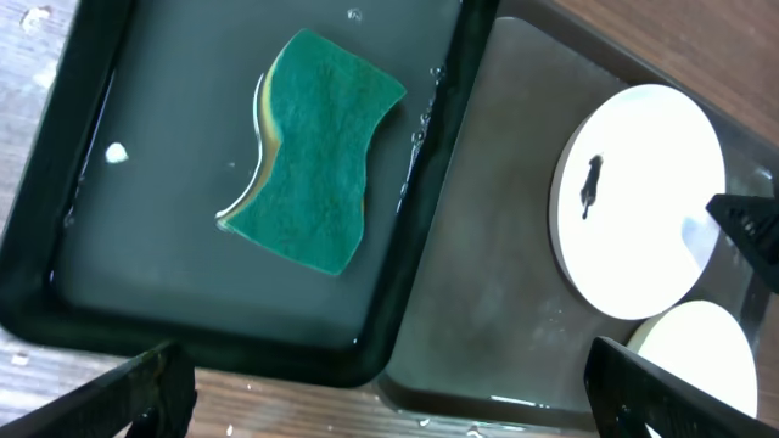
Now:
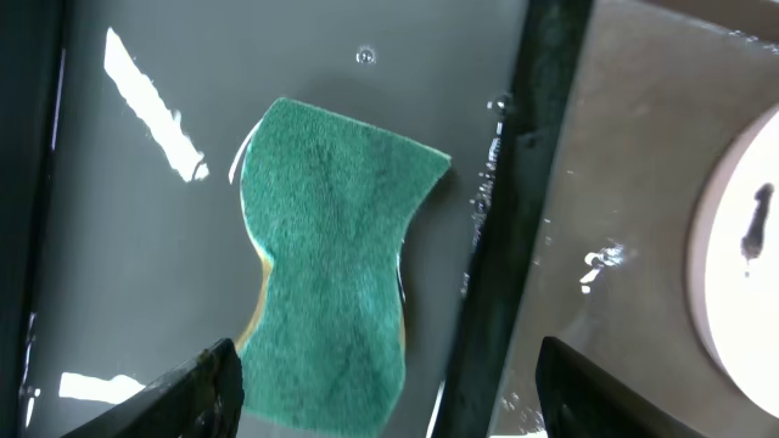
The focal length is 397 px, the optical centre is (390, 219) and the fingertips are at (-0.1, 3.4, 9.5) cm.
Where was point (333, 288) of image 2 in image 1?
[323, 161]
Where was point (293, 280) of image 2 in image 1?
[298, 149]
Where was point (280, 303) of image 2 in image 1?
[286, 165]
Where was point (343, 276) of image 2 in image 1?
[331, 152]
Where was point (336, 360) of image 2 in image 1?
[318, 213]
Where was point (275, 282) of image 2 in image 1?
[283, 151]
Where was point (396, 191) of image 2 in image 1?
[370, 104]
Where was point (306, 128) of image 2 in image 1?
[318, 50]
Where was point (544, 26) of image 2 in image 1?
[469, 23]
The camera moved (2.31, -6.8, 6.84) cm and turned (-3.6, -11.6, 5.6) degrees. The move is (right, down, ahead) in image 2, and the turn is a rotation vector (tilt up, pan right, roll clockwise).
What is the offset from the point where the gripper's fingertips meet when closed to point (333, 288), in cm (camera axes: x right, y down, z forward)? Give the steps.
In image 1: (323, 161)
Lens distortion: small
Without the rotation = (323, 161) rotated by (3.6, 11.6, -5.6) degrees = (397, 139)
Shift in y = 139 - 288 = -149 px
Pixels from centre = 139 - 219 = -80 px
Depth = (focal length * move down - pixels from centre * move ahead) / shift = (397 * (-6.8) - (-80) * 6.84) / (-149) = (-2699.6 - (-547.2)) / (-149) = -2152.4 / (-149) = 14.4 cm
Right of the camera = (x - centre x) * depth / focal length = (333 - 390) * 14.4 / 397 = -2.1 cm
Down from the camera = (y - centre y) * depth / focal length = (288 - 219) * 14.4 / 397 = 2.5 cm
Offset = (right, down, depth) - fingertips = (-2.1, 2.5, 14.4) - (-0.1, 3.4, 9.5) = (-2.0, -0.9, 4.9) cm
Is that point where the fingertips would close? no
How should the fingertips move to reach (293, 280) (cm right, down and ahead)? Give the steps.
In image 1: (298, 149)
Lens distortion: small
Without the rotation = (298, 149) rotated by (3.6, 11.6, -5.6) degrees = (372, 131)
Shift in y = 131 - 280 = -149 px
Pixels from centre = 131 - 219 = -88 px
Depth = (focal length * move down - pixels from centre * move ahead) / shift = (397 * (-6.8) - (-88) * 6.84) / (-149) = (-2699.6 - (-601.92)) / (-149) = -2097.68 / (-149) = 14.1 cm
Right of the camera = (x - centre x) * depth / focal length = (293 - 390) * 14.1 / 397 = -3.4 cm
Down from the camera = (y - centre y) * depth / focal length = (280 - 219) * 14.1 / 397 = 2.2 cm
Offset = (right, down, depth) - fingertips = (-3.4, 2.2, 14.1) - (-0.1, 3.4, 9.5) = (-3.3, -1.2, 4.6) cm
Is that point where the fingertips would close? no
